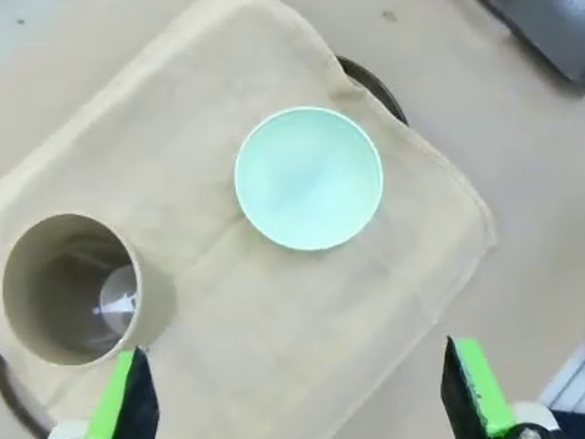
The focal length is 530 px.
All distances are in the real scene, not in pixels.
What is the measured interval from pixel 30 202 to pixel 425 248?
345 mm

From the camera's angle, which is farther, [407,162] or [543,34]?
[543,34]

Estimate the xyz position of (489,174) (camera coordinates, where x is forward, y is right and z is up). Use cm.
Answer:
(47.5, 18.4, 4.2)

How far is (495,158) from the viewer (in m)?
0.48

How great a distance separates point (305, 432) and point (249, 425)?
0.05 metres

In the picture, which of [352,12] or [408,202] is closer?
[408,202]

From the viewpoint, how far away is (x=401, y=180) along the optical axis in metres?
0.45

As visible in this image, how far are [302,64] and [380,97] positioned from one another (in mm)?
77

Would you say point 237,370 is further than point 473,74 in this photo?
No

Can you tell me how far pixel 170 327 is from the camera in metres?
0.43

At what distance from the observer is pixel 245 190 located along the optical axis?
1.323 ft

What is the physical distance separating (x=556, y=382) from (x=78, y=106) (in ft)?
2.03

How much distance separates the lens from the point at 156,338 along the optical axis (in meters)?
0.42

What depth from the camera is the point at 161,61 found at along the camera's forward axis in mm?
466

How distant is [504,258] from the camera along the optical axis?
46.0 centimetres

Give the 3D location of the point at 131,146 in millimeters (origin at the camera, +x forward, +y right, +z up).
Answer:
(451, -141, 63)

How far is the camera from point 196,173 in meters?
0.45

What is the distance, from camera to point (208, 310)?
43.1 cm

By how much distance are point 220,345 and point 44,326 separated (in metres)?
0.15

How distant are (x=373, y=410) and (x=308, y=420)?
5.5 centimetres

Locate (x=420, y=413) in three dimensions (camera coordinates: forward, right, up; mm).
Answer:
(430, 108, -167)
